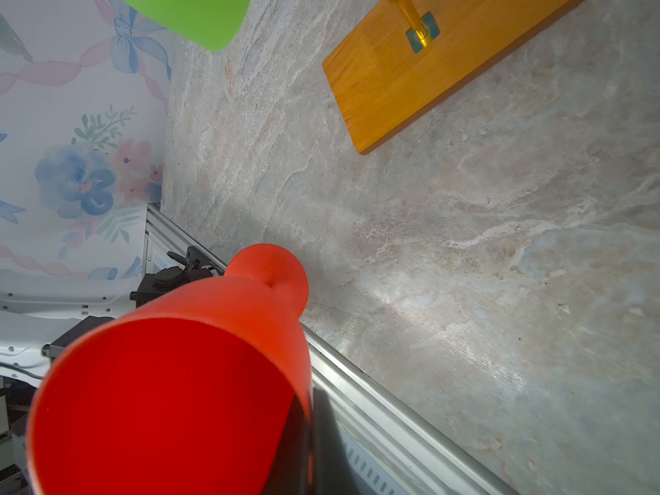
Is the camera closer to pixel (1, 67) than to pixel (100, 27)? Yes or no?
Yes
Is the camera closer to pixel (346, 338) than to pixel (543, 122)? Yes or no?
No
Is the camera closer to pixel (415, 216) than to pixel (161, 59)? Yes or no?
Yes
